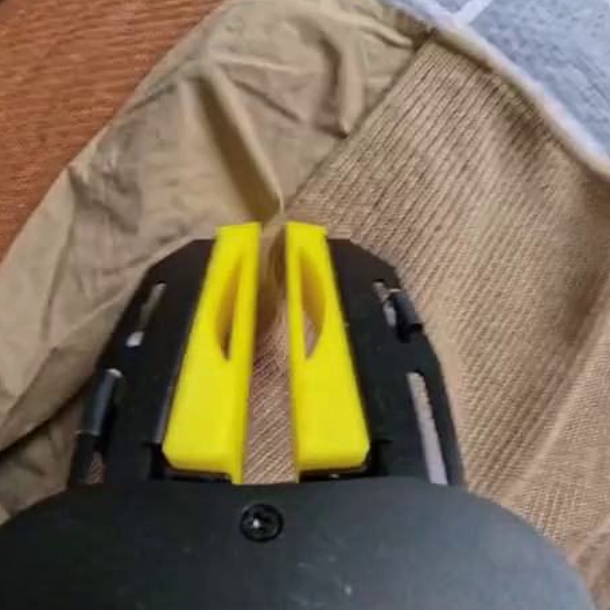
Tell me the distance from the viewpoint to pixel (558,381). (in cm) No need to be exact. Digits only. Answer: 25
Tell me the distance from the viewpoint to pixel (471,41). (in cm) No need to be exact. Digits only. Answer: 25
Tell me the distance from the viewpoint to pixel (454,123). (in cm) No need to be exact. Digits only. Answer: 25
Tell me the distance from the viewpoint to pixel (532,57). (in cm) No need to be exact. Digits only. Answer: 25
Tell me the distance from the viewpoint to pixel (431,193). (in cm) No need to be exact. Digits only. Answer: 25
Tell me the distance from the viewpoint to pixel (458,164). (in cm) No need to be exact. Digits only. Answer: 25
